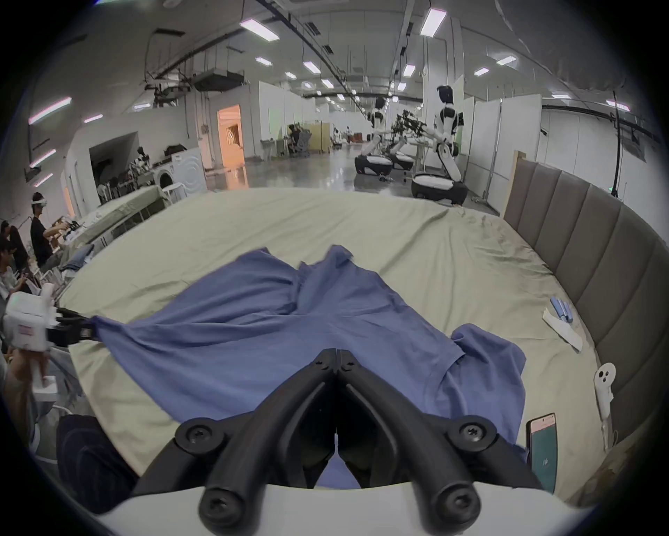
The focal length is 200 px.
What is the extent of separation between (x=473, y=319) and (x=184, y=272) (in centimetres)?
64.6

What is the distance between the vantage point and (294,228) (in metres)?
0.59

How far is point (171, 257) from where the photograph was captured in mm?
462

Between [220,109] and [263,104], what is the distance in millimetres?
1732

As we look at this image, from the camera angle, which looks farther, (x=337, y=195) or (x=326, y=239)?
(x=337, y=195)

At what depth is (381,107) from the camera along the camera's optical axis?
9.004ft

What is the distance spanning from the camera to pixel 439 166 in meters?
4.33

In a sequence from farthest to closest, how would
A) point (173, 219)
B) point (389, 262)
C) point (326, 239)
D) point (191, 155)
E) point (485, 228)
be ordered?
1. point (191, 155)
2. point (173, 219)
3. point (485, 228)
4. point (326, 239)
5. point (389, 262)

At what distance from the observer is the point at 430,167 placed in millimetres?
4416

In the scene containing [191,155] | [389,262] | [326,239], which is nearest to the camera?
[389,262]

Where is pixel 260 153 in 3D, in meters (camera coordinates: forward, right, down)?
(5.930, -2.607, -4.064)

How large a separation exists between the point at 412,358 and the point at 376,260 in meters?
0.25

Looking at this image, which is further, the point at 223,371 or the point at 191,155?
the point at 191,155

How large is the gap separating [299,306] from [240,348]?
12.1 cm

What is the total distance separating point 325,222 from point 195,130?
7.90 m

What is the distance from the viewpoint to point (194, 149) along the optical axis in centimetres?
201.4

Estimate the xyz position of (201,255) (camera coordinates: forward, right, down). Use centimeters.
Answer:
(46.5, -36.3, -3.6)

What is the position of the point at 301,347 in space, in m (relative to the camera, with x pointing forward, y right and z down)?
(0.269, -0.048, 0.114)

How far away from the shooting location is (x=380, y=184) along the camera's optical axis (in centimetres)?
291.0

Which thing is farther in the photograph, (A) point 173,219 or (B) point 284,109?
(B) point 284,109

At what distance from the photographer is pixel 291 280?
1.260 ft

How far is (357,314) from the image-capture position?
0.32 metres

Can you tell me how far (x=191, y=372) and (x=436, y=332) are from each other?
0.37m
